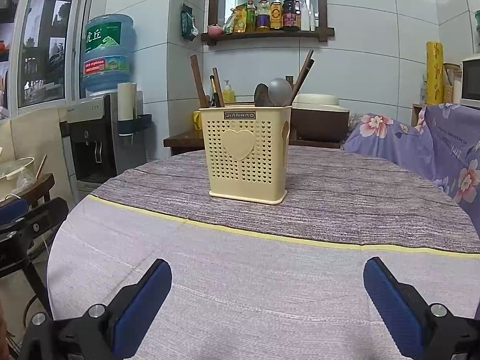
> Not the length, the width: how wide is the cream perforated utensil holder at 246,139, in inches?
Roughly 5.3 inches.
